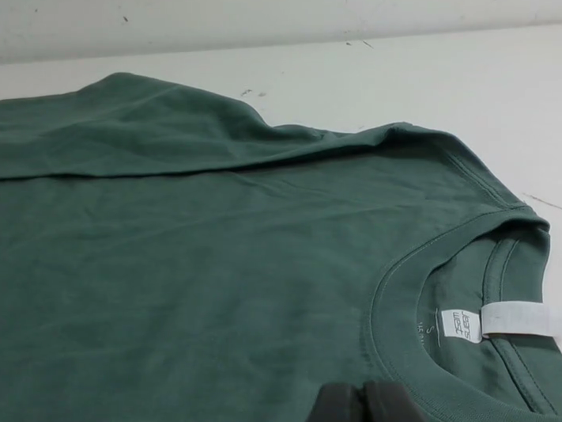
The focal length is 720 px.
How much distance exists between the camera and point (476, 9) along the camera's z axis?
2.403 feet

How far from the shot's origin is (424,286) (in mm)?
372

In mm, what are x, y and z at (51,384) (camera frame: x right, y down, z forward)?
(-106, 81, 342)

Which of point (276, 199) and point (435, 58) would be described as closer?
point (276, 199)

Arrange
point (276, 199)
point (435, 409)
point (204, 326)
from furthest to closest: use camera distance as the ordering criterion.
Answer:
point (276, 199) > point (204, 326) > point (435, 409)

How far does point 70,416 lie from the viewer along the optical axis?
32.1cm

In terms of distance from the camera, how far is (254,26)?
750mm

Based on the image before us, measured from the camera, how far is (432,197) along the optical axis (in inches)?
17.81

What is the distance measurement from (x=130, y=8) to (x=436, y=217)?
44.7 cm

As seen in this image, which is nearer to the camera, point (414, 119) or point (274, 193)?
point (274, 193)

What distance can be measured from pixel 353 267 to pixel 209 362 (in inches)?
3.97

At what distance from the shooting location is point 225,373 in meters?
0.33

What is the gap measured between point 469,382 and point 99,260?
22.9cm

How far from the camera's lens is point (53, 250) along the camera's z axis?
0.44m

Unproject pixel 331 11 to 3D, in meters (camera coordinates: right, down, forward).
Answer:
(0.052, -0.202, 0.739)

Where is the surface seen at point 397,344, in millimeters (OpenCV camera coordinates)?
(55, 63, 336)

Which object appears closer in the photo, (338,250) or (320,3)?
(338,250)

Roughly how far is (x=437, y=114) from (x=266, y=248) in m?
0.22

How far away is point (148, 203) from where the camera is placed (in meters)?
0.48

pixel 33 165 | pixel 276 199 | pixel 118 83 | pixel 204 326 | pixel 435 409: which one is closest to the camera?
pixel 435 409

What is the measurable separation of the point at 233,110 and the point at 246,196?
0.10 meters

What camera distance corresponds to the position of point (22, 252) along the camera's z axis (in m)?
0.44

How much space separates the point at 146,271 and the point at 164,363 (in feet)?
0.27
